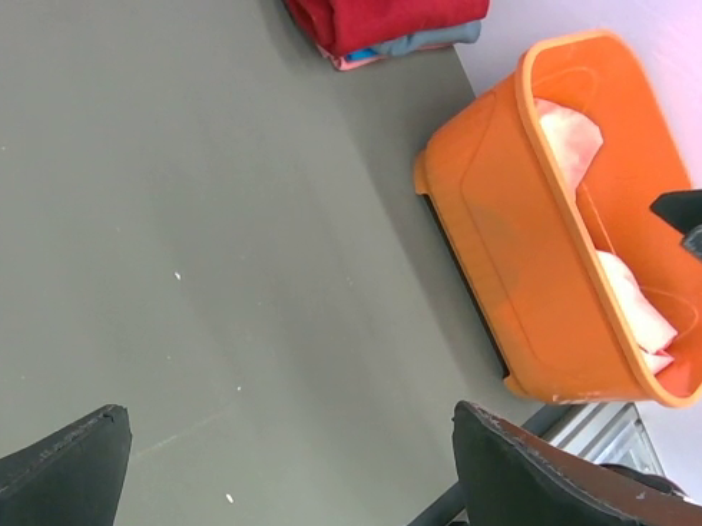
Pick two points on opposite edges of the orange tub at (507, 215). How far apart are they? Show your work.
True size: about 33.5 cm
Edges: (506, 78), (654, 401)
Size in the image = sqrt((654 - 506)^2 + (401 - 78)^2) = 355 px
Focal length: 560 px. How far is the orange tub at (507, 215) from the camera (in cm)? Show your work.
Depth = focal length * true size / size in the image = 560 * 33.5 / 355 = 52.8 cm
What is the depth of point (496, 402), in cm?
64.8
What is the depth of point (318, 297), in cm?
54.4
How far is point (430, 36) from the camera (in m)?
0.639
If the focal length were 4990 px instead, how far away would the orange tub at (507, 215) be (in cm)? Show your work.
Depth = focal length * true size / size in the image = 4990 * 33.5 / 355 = 470.9 cm
